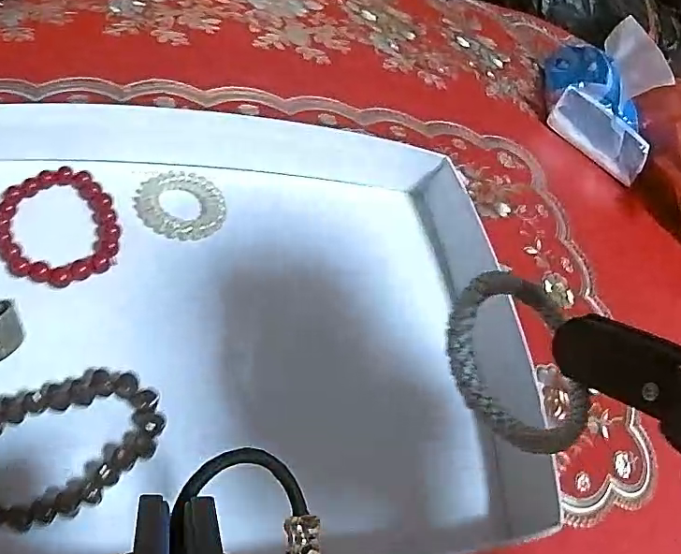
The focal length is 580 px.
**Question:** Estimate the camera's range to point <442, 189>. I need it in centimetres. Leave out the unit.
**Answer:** 33.1

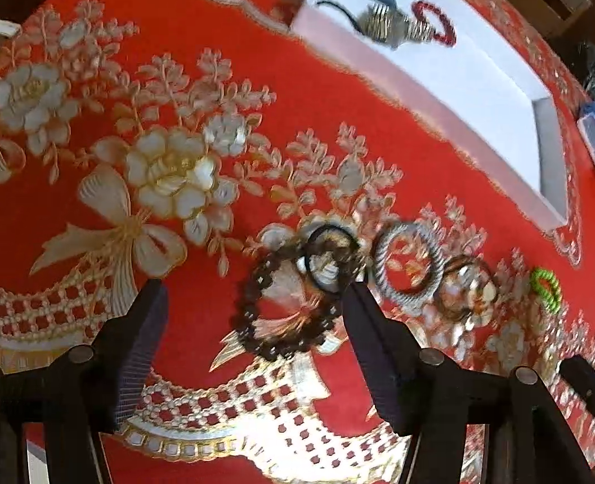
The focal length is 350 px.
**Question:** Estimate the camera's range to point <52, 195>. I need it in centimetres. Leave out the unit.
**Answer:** 14.5

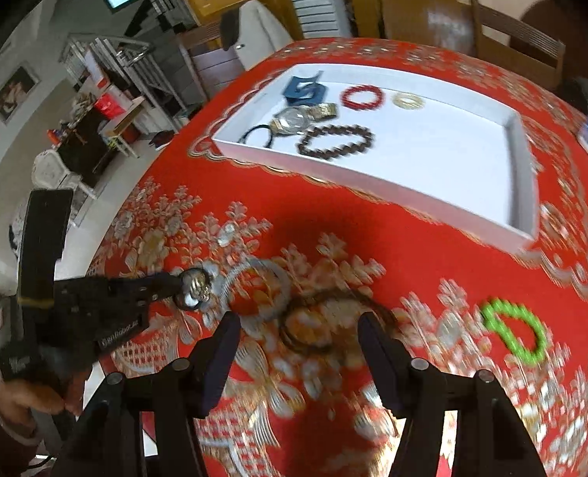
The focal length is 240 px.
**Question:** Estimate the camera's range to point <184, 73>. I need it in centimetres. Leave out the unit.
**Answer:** 178.1

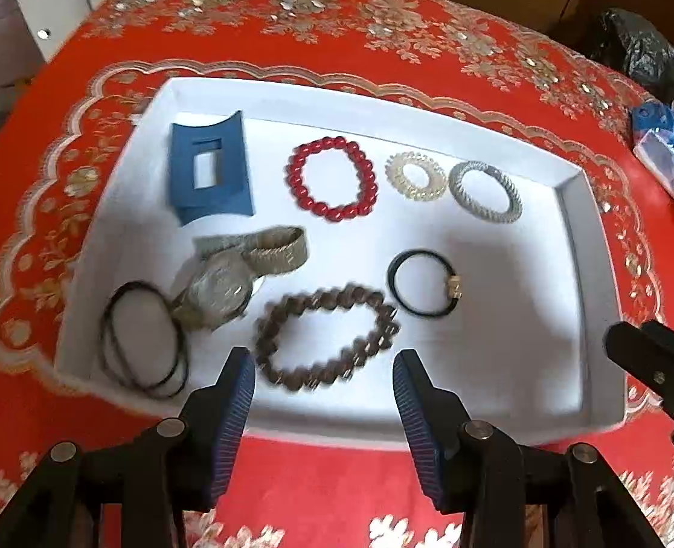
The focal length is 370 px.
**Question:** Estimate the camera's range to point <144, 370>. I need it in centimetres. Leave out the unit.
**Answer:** 17.6

